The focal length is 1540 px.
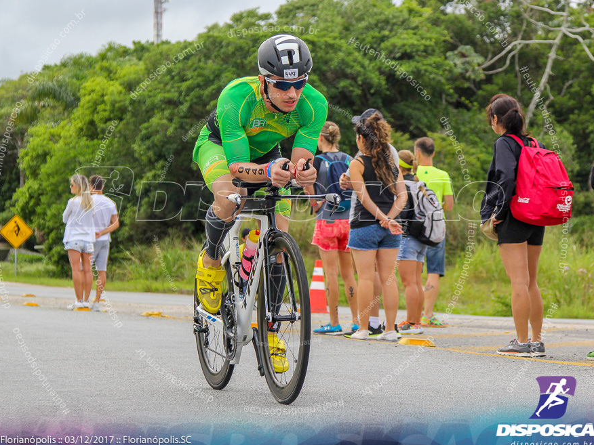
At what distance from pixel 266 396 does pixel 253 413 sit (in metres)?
1.05

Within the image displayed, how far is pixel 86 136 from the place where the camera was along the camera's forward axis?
71.3 meters

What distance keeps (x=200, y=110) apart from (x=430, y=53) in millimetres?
9627

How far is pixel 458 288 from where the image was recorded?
29.5 metres

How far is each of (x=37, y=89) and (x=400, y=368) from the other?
202 ft

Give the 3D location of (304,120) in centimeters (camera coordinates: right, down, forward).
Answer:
(5, -63, 950)

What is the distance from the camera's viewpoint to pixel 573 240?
112 ft

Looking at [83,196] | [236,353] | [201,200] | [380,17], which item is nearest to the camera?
[236,353]

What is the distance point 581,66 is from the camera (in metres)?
56.2

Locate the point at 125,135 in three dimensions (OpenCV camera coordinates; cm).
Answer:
(-634, -321, 5674)

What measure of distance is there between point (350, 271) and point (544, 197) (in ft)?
17.2

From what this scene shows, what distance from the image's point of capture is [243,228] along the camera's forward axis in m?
10.3

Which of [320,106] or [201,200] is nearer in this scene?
[320,106]

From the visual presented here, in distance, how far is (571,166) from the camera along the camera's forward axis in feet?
156

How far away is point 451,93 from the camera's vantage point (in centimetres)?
5500

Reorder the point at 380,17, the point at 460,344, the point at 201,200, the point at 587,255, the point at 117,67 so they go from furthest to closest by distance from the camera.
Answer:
the point at 117,67, the point at 380,17, the point at 201,200, the point at 587,255, the point at 460,344

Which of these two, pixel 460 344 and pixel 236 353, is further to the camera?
pixel 460 344

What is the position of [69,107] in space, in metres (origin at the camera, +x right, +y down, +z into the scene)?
(-11.01, -5.58, 74.19)

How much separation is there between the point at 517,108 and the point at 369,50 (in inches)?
1689

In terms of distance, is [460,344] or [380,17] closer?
[460,344]

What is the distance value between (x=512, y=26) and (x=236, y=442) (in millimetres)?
51184

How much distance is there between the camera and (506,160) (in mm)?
12597

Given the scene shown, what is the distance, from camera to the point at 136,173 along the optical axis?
2170 inches
